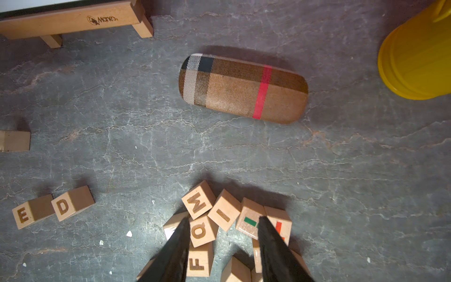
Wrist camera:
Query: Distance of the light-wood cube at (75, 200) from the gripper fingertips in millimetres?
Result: About 250 mm
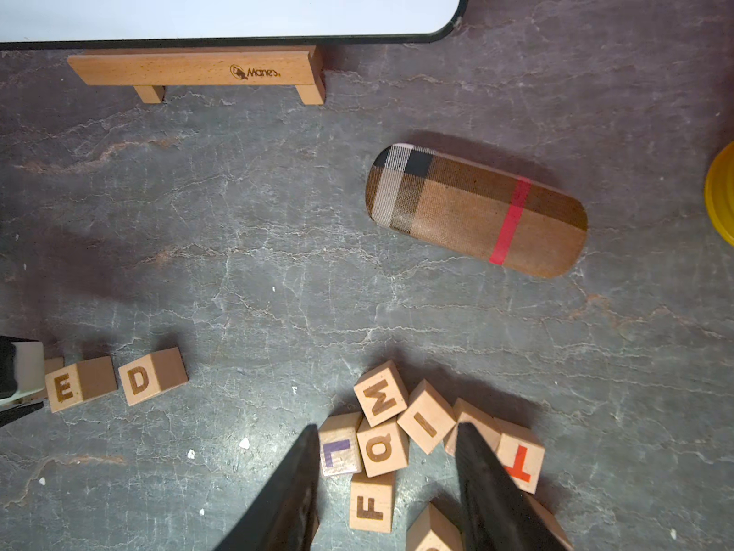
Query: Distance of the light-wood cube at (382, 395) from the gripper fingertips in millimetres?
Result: About 131 mm
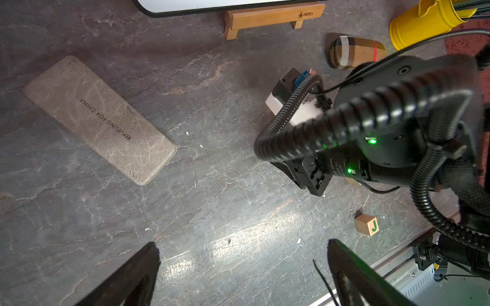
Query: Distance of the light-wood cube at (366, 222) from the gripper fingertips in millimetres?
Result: About 392 mm
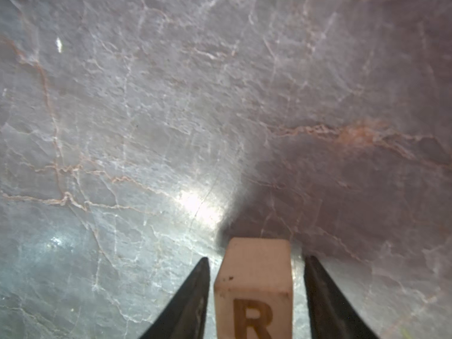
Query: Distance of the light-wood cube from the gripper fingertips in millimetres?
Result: About 19 mm
